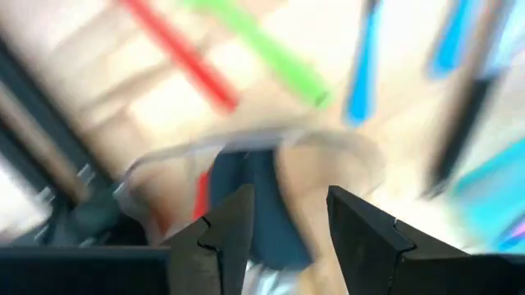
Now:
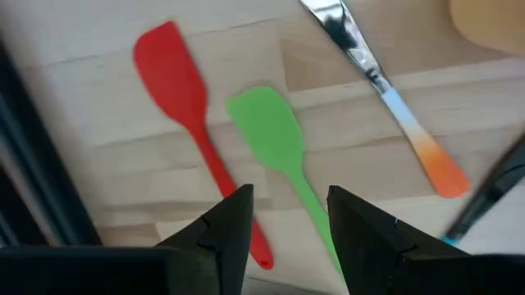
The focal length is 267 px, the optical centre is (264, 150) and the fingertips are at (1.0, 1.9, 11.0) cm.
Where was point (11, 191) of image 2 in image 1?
out of view
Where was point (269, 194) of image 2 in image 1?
[207, 30]
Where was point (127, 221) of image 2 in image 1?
[104, 115]
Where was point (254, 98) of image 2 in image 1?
out of view
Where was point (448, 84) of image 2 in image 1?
out of view
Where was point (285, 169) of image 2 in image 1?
[210, 8]
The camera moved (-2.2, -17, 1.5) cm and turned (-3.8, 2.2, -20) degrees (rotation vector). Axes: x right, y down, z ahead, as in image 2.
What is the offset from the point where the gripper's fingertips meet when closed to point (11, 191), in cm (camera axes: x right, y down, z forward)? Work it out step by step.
In image 1: out of view, so can't triangulate
Estimated depth ≈ 22.2 cm
Right of the camera ≈ -21.4 cm
Down from the camera ≈ 3.5 cm
From the fingertips = (right, down, depth) − fingertips = (-21.4, 3.5, 22.2) − (1.0, 1.9, 11.0) = (-22.4, 1.6, 11.2) cm
Is that point where the fingertips would close? no
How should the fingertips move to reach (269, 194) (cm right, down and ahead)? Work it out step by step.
In image 1: (207, 30)
Lens distortion: small
Without the rotation = (207, 30) rotated by (3.8, -2.2, 20) degrees = (244, -7)
Shift in y = -7 − 194 = -201 px
Pixels from centre = -7 − 150 = -157 px
Depth = (focal length × move down − pixels from centre × move ahead) / shift = (267 × (-17) − (-157) × 1.5) / (-201) = (-4539 − (-235.5)) / (-201) = -4303.5 / (-201) = 21.4 cm
Right of the camera = (x − centre x) × depth / focal length = (269 − 264) × 21.4 / 267 = 0.4 cm
Down from the camera = (y − centre y) × depth / focal length = (194 − 150) × 21.4 / 267 = 3.5 cm
From the fingertips = (right, down, depth) − fingertips = (0.4, 3.5, 21.4) − (1.0, 1.9, 11.0) = (-0.6, 1.6, 10.4) cm
Is that point where the fingertips would close? no
